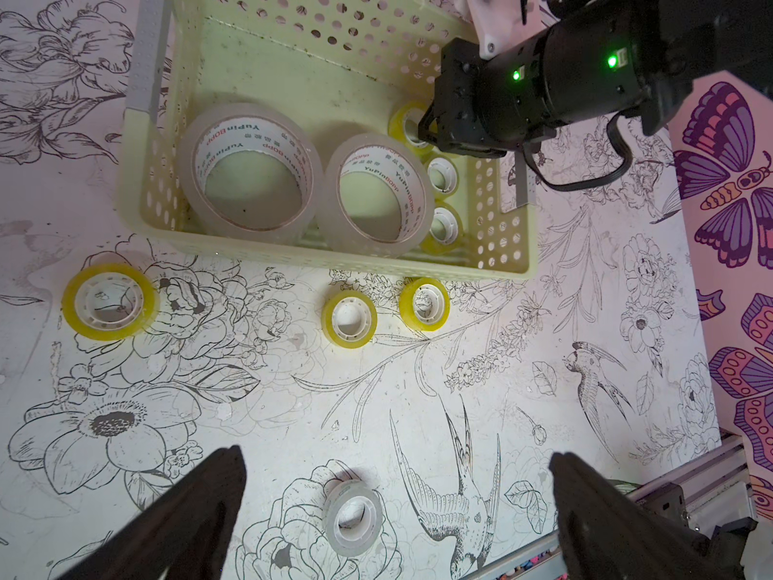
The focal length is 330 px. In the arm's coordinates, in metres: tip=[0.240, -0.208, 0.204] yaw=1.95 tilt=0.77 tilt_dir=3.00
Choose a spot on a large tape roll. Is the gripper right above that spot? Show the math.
Large tape roll: at (236, 127)
Spot straight below the gripper: (295, 390)
Gap right in the image ≈ -0.057 m
Gap up in the image ≈ 0.183 m
Image right, in the arm's axes = (cos(yaw), sin(yaw)) = (cos(1.95), sin(1.95)) = (-0.370, 0.929)
Image up, in the arm's axes = (-sin(yaw), cos(yaw)) = (-0.929, -0.370)
Move = gap right × image right + gap up × image up = -0.057 × (-0.370, 0.929) + 0.183 × (-0.929, -0.370) = (-0.149, -0.121) m
Goal = tip + move = (0.240, -0.208) + (-0.149, -0.121) = (0.091, -0.329) m
Length of the move = √((-0.149)² + (-0.121)²) = 0.192 m
Lined up (within 0.02 m)? 0.192 ≥ 0.02, so no
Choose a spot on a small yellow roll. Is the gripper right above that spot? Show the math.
Small yellow roll: at (423, 298)
Spot straight below the gripper: (295, 390)
Gap right in the image ≈ 0.121 m
Gap up in the image ≈ 0.078 m
Image right, in the arm's axes = (cos(yaw), sin(yaw)) = (cos(1.95), sin(1.95)) = (-0.370, 0.929)
Image up, in the arm's axes = (-sin(yaw), cos(yaw)) = (-0.929, -0.370)
Move = gap right × image right + gap up × image up = 0.121 × (-0.370, 0.929) + 0.078 × (-0.929, -0.370) = (-0.117, 0.084) m
Goal = tip + move = (0.240, -0.208) + (-0.117, 0.084) = (0.123, -0.124) m
Length of the move = √((-0.117)² + 0.084²) = 0.144 m
Lined up (within 0.02 m)? 0.144 ≥ 0.02, so no
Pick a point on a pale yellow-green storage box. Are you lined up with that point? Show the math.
Pale yellow-green storage box: at (333, 61)
Spot straight below the gripper: (295, 390)
Gap right in the image ≈ 0.018 m
Gap up in the image ≈ 0.287 m
Image right, in the arm's axes = (cos(yaw), sin(yaw)) = (cos(1.95), sin(1.95)) = (-0.370, 0.929)
Image up, in the arm's axes = (-sin(yaw), cos(yaw)) = (-0.929, -0.370)
Move = gap right × image right + gap up × image up = 0.018 × (-0.370, 0.929) + 0.287 × (-0.929, -0.370) = (-0.273, -0.089) m
Goal = tip + move = (0.240, -0.208) + (-0.273, -0.089) = (-0.033, -0.297) m
Length of the move = √((-0.273)² + (-0.089)²) = 0.287 m
Lined up (within 0.02 m)? 0.287 ≥ 0.02, so no
